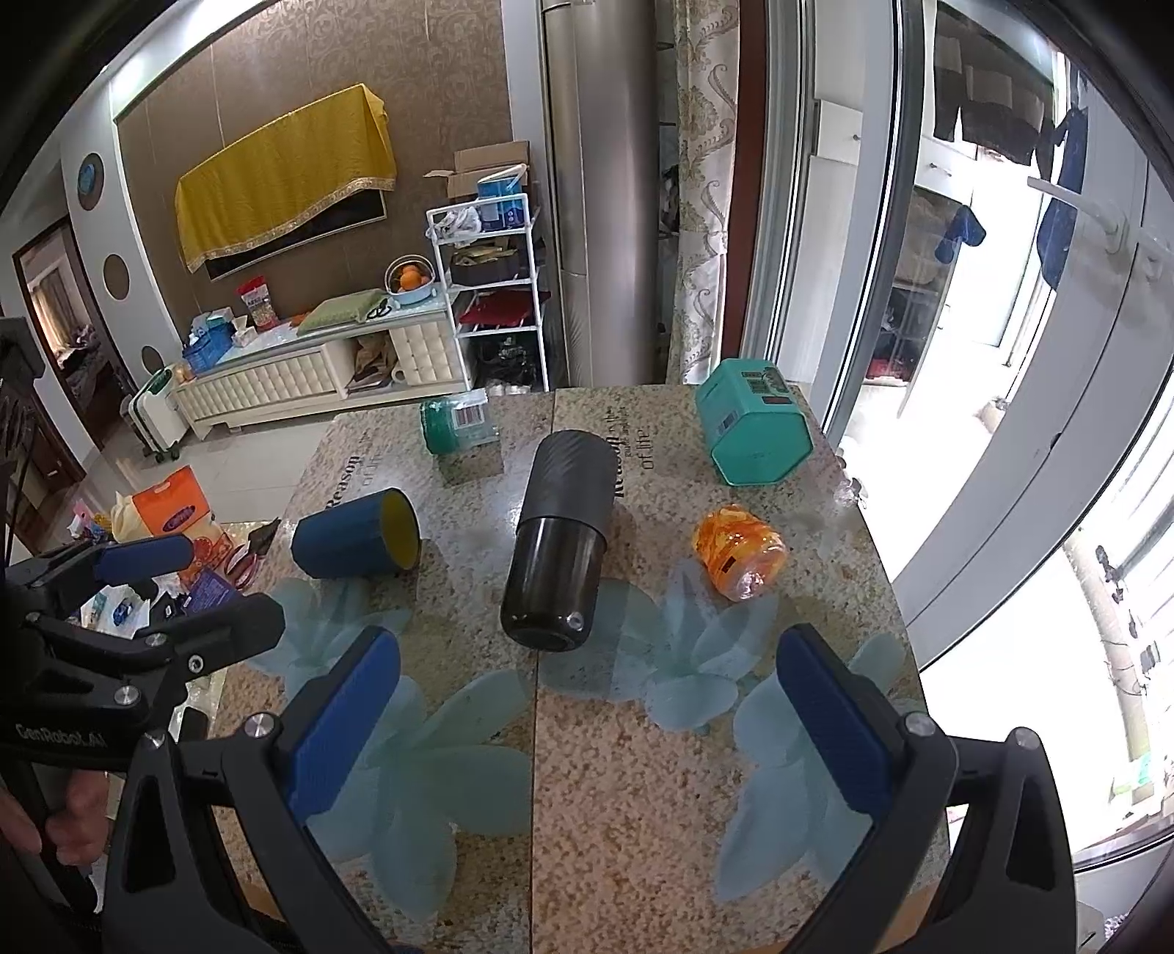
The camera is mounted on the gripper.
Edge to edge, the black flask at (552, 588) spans 7 centimeters.
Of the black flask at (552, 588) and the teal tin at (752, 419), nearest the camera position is the black flask.
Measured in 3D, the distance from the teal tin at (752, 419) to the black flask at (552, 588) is 23 centimeters.
